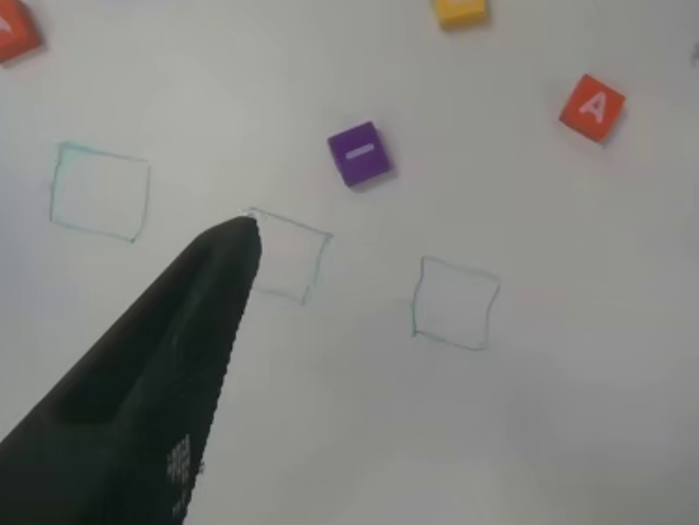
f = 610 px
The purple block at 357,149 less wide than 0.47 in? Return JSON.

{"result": false}

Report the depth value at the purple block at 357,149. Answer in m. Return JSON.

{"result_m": 0.363}

